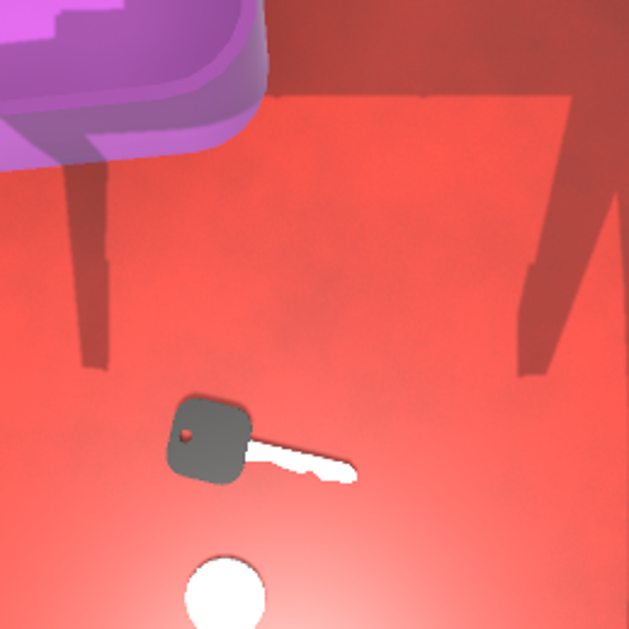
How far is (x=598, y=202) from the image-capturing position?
0.851 feet

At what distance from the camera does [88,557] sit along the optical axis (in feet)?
0.831

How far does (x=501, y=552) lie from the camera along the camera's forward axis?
0.835 feet

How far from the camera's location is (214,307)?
0.257 meters

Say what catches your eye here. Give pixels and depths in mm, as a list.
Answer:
- coin (224,598): 251 mm
- key (231,445): 252 mm

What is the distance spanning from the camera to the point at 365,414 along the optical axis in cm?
25.6

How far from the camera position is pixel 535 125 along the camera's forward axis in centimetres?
26.0

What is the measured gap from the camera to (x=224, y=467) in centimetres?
25.2
